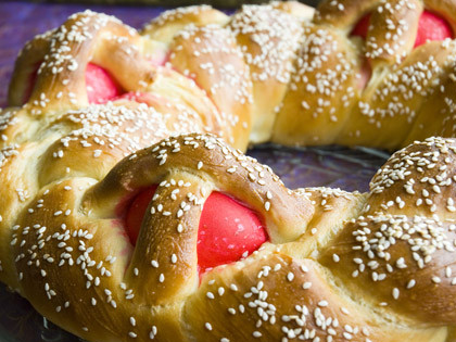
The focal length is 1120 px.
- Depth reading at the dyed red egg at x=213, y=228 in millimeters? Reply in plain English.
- From the viewpoint of this photo, the dyed red egg at x=213, y=228 is 407 millimeters away.
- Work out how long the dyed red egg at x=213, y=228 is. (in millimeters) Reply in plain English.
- End to end, the dyed red egg at x=213, y=228 spans about 52 millimeters.
